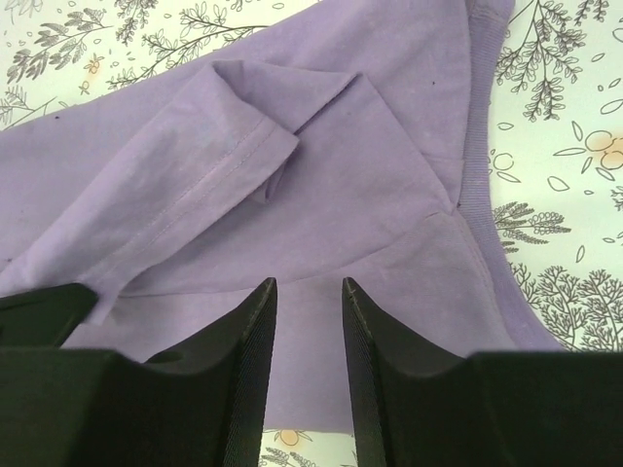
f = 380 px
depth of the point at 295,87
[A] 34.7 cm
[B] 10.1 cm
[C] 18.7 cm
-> [C] 18.7 cm
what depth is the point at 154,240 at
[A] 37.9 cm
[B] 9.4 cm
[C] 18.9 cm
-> [C] 18.9 cm
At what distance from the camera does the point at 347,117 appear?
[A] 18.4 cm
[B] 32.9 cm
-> [A] 18.4 cm
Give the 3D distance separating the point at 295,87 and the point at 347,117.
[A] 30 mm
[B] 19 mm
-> [A] 30 mm
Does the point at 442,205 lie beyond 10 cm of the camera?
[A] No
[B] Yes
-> [B] Yes
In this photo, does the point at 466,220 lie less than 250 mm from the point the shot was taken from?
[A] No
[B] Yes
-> [B] Yes
